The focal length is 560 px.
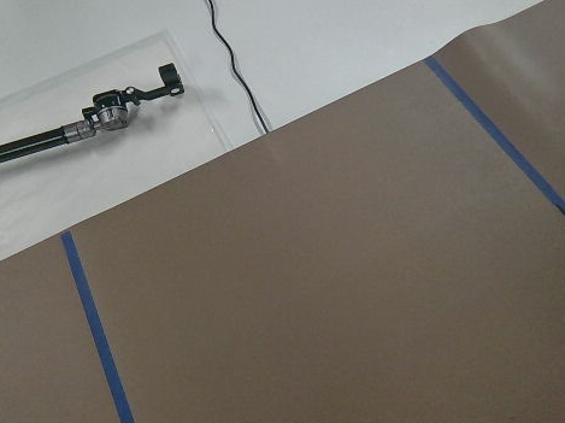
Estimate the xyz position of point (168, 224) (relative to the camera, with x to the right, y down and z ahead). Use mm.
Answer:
(-107, 12, 522)

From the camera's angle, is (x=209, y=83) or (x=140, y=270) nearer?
(x=140, y=270)

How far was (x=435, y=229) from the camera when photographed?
49.4 cm

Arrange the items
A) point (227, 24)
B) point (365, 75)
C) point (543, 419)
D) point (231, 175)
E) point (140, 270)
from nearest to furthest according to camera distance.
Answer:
1. point (543, 419)
2. point (140, 270)
3. point (231, 175)
4. point (365, 75)
5. point (227, 24)

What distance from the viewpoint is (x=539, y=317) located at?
1.477ft

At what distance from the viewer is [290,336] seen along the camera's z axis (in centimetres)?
46.2

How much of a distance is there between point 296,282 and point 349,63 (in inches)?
14.20

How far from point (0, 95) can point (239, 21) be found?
13.47 inches

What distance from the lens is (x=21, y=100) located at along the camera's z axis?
0.748 m

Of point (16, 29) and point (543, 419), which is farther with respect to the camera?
point (16, 29)

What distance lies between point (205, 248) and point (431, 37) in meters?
0.437

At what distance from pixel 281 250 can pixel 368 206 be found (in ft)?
0.290

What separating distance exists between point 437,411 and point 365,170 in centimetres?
21.8

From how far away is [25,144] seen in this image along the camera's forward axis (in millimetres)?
671

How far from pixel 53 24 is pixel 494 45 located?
0.609 metres

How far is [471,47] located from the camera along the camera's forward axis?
0.581m

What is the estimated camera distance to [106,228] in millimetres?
526

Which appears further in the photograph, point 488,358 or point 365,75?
point 365,75

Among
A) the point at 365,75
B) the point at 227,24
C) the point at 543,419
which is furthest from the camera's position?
the point at 227,24

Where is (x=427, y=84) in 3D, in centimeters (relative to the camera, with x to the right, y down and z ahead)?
(14.6, -12.8, 56.6)

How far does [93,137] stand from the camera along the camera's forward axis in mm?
707

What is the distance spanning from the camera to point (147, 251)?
0.511 meters

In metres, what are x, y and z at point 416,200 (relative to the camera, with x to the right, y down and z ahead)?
(0.121, -0.010, 0.508)
